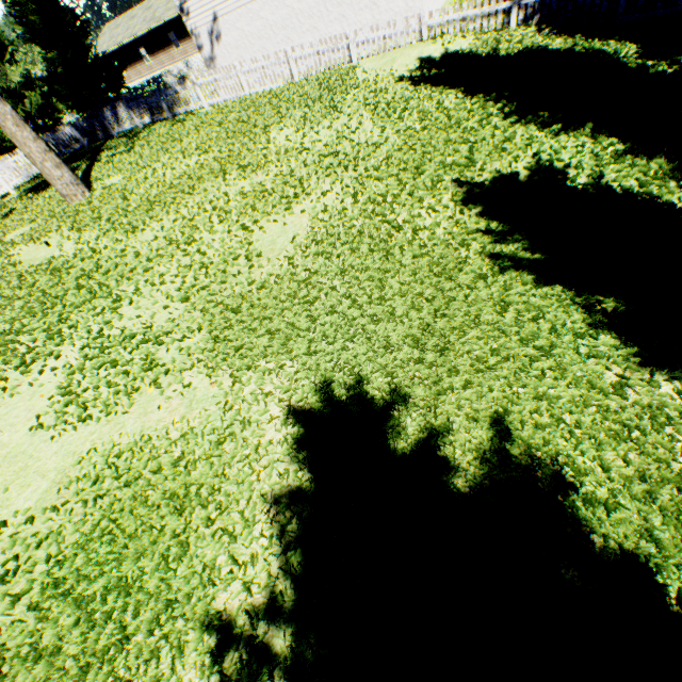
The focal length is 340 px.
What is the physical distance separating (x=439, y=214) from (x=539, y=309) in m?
2.36

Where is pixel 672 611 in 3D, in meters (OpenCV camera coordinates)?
(2.15, 1.75, 2.21)

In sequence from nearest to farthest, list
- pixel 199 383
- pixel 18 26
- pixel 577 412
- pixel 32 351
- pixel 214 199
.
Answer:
pixel 577 412
pixel 199 383
pixel 32 351
pixel 214 199
pixel 18 26

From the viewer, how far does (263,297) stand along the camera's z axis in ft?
16.2

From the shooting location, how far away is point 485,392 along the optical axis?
3420 millimetres

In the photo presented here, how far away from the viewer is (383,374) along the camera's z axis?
3715mm

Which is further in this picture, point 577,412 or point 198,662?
point 577,412

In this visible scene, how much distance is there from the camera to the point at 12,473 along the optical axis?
404 centimetres

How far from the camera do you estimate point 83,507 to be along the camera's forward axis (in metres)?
3.55

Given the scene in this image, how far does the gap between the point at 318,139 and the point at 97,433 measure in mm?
7880

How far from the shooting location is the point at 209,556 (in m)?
2.92

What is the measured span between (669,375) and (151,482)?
521cm

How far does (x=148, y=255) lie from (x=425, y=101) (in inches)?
290

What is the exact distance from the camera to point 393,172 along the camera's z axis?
6547mm

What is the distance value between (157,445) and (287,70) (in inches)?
618

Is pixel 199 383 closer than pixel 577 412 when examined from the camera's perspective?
No

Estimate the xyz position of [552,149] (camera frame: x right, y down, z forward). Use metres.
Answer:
(3.66, -3.31, 5.90)

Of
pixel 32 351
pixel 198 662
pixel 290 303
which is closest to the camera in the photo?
pixel 198 662

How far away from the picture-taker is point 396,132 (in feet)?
24.9

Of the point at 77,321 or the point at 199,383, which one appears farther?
the point at 77,321

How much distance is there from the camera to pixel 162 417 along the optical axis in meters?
4.05

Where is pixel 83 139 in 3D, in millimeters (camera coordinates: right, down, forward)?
(-15648, -12279, 20734)

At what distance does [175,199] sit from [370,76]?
24.2ft
